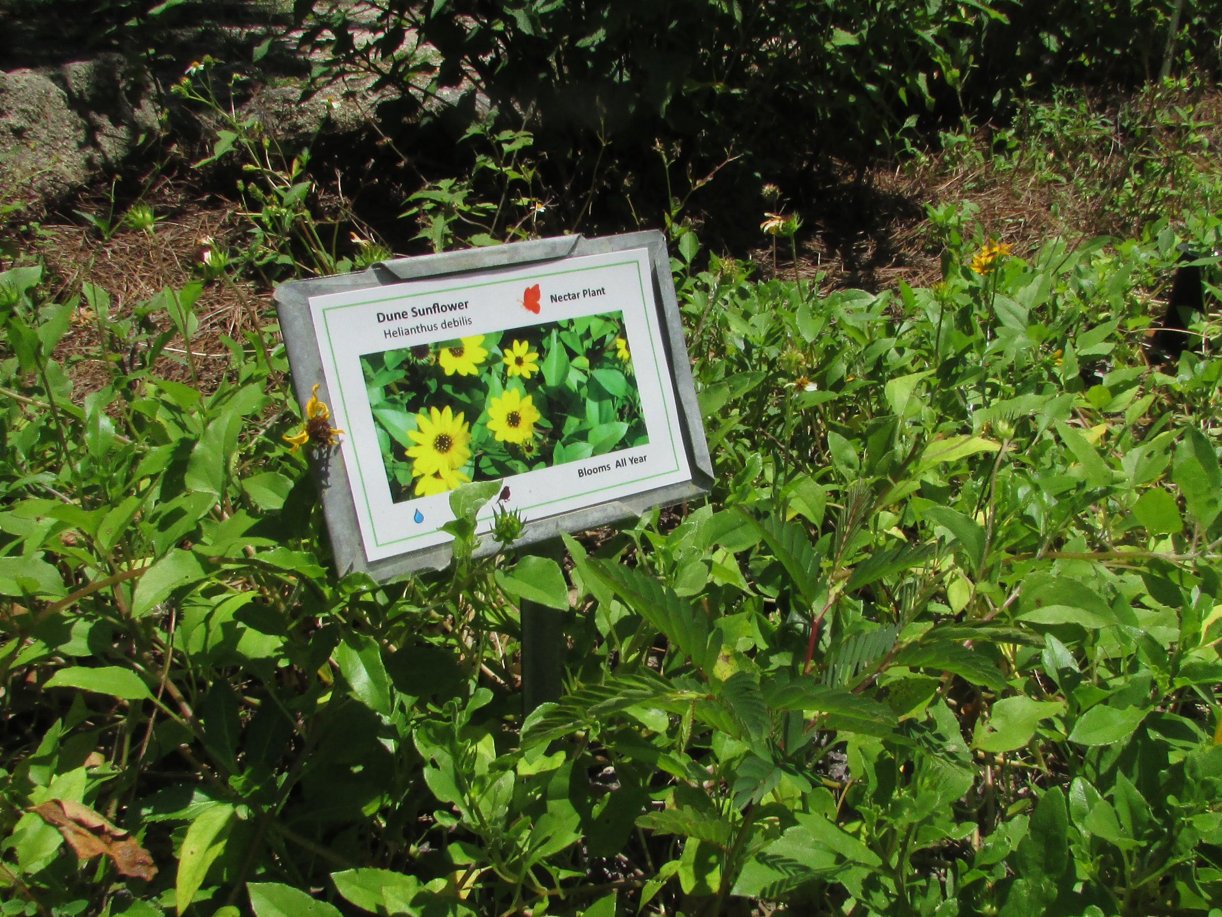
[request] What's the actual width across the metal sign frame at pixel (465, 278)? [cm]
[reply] 20.5 cm
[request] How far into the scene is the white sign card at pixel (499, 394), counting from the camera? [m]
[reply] 0.663 m
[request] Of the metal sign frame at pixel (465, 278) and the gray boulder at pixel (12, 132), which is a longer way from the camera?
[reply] the gray boulder
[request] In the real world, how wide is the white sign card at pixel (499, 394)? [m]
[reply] 0.205 m
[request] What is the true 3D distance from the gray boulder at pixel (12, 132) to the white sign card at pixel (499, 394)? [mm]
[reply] 1245 mm
